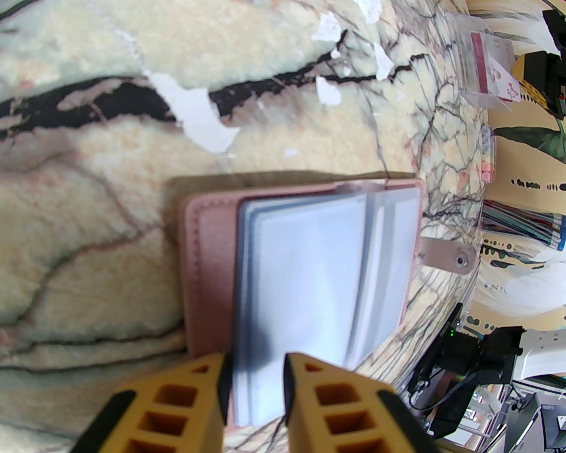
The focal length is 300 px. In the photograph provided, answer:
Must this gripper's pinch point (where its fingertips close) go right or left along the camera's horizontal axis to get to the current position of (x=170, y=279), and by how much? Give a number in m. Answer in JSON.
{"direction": "left", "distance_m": 0.019}

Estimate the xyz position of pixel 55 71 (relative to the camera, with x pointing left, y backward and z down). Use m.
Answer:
(0.047, -0.049, -0.034)

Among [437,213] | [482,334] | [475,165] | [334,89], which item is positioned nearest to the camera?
[334,89]

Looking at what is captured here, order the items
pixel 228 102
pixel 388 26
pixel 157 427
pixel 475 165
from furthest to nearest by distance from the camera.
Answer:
pixel 475 165
pixel 388 26
pixel 228 102
pixel 157 427

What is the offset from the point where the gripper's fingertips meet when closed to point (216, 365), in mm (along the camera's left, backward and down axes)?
(7, 14, -3)

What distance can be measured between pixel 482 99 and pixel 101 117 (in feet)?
1.258

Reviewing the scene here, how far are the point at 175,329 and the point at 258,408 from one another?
0.172 ft

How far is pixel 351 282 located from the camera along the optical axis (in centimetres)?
12.0

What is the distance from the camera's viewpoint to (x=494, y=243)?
50.1cm

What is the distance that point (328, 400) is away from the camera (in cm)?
7.1

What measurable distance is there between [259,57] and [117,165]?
0.180ft

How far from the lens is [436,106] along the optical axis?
18.8 centimetres

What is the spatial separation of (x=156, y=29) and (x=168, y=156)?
0.117 feet

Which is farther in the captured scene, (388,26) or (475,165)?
(475,165)

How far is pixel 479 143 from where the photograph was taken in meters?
0.339

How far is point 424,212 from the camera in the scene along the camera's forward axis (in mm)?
188

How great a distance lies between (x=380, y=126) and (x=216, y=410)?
0.138 metres

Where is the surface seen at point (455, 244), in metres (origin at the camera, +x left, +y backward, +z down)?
(-0.127, -0.154, 0.017)

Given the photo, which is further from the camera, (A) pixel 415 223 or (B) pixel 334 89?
(A) pixel 415 223

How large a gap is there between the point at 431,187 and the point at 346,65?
132 mm

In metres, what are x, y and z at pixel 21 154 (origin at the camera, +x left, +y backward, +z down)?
(0.053, -0.049, -0.014)

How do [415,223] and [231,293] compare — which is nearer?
[231,293]

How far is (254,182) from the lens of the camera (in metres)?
0.091

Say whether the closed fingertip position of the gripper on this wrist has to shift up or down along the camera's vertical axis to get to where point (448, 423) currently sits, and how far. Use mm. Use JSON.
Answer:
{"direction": "down", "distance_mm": 465}

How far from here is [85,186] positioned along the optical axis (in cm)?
6.0

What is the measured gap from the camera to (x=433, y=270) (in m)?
0.233

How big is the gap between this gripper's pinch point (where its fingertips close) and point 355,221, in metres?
0.066
